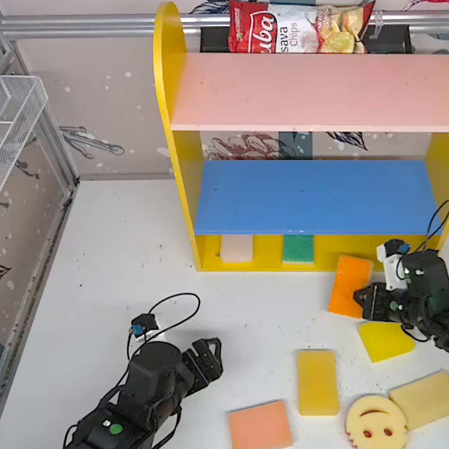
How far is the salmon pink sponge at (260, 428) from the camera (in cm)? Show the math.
Edges: (231, 434), (290, 422)
Real span ~ 10.4 cm
Span in the image = sqrt((290 - 231)**2 + (434 - 422)**2) = 60 px
Focal length ~ 480 px
Depth = focal length * real span / span in the image = 480 * 10.4 / 60 = 83.2 cm
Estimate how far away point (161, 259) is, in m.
1.074
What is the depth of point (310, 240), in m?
1.060
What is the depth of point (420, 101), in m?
0.787
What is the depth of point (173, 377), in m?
0.654
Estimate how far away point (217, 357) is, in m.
0.792
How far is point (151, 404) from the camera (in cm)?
64.7
